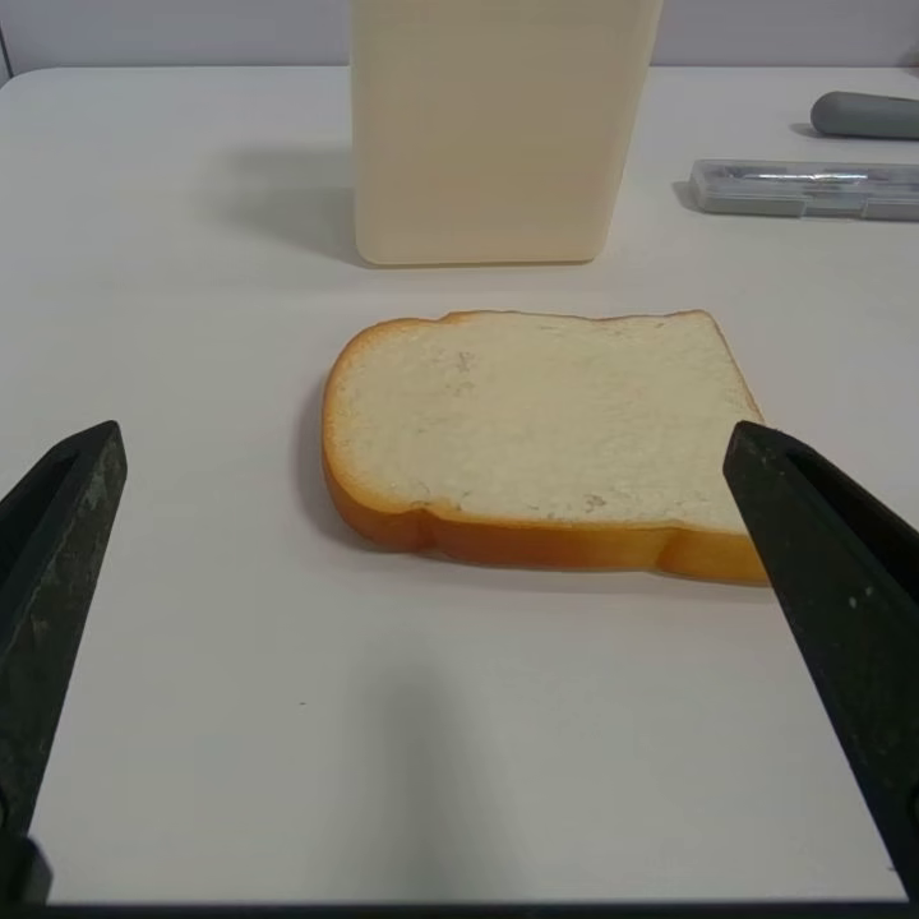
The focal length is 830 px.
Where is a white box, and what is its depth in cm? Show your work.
Location: (492, 128)
Opposite edges: (352, 133), (632, 133)
Apparent size = 632 − 352 = 280 px
Physical size ≈ 10.8 cm
Distance from the camera = focal length × physical size / apparent size = 830 × 10.8 / 280 = 32.0 cm
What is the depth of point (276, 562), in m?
0.233
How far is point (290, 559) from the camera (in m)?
0.233
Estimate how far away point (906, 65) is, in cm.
57.2
